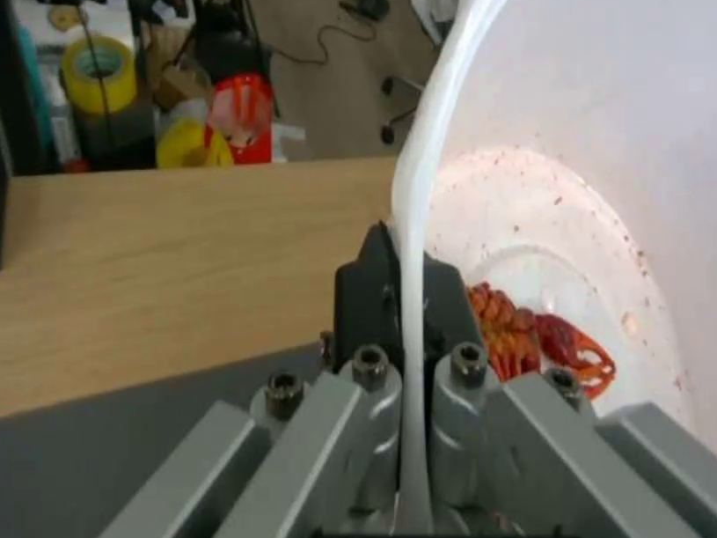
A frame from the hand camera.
Could you check if pixel (121, 482) is closer to the camera than 70 centimetres? Return a boolean. -> true
Which is at a greater distance from the camera, pixel (402, 121) or pixel (622, 312)? -> pixel (402, 121)
Let me check the distance from pixel (679, 219) to pixel (121, 482). -> 48.8 centimetres
Pixel (679, 219) and pixel (87, 298): how much farther off is the second one? -> 29.8 centimetres
In this picture, how far from the camera is pixel (226, 108)? -> 154.1 centimetres
Give me the range from the camera to pixel (340, 76). -> 239.3 centimetres
dist pixel (402, 121) to pixel (87, 298)? -> 203.4 centimetres
